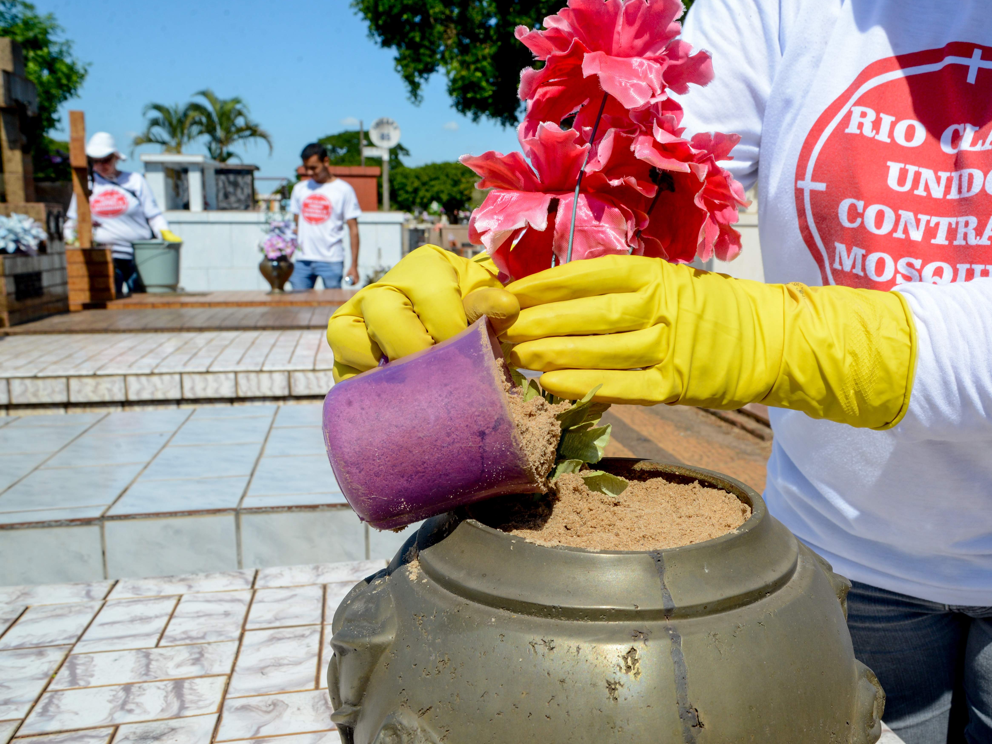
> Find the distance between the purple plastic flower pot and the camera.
662 millimeters or so.
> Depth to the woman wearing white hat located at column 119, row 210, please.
The woman wearing white hat located at column 119, row 210 sits about 4690 millimeters away.
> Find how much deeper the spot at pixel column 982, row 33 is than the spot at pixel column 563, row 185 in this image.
Just about 149 millimeters.
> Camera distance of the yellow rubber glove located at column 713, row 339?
721 millimeters from the camera.
